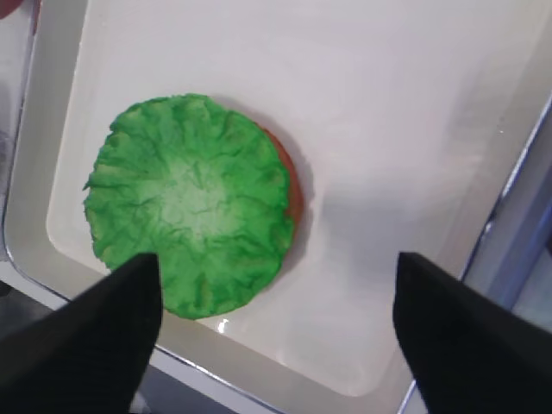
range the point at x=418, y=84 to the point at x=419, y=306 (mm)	127
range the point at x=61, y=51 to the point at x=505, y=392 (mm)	265
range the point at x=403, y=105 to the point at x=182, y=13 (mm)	127
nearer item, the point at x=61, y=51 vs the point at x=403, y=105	point at x=403, y=105
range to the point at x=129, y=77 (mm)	245
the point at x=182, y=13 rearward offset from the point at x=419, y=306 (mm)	125
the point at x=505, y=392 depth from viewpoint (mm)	67
